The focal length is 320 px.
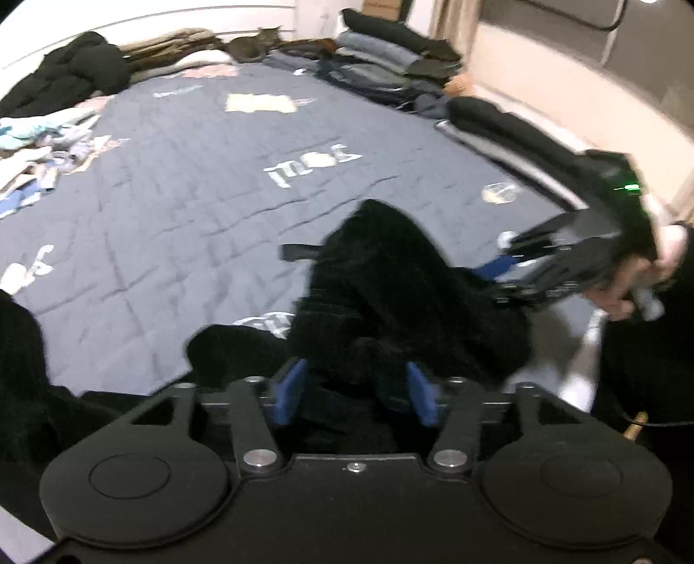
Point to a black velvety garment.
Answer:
[390,282]

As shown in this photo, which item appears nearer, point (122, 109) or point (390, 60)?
point (122, 109)

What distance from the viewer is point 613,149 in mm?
1212

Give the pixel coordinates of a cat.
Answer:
(251, 45)

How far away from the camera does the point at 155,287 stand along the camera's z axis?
32.1 cm

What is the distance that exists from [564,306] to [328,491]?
0.508m

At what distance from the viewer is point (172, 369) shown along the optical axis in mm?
266

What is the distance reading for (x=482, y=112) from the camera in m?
0.715

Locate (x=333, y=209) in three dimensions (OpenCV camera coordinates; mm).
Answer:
(-28, -116, 484)

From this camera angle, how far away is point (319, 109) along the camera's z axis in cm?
82.2

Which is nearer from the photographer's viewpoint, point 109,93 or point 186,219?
point 186,219

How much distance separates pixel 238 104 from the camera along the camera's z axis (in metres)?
0.778

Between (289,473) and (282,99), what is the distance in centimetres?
101.5

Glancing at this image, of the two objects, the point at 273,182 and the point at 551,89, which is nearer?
the point at 273,182

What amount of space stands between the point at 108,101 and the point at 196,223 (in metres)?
0.831

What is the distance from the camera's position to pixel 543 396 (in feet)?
0.274

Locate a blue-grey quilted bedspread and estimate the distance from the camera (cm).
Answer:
(195, 195), 45.1 cm

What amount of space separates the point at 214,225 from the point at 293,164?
8.85 inches

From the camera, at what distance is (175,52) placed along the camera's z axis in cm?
86.8

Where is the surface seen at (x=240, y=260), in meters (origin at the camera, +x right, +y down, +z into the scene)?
(-0.134, -0.032, 0.374)
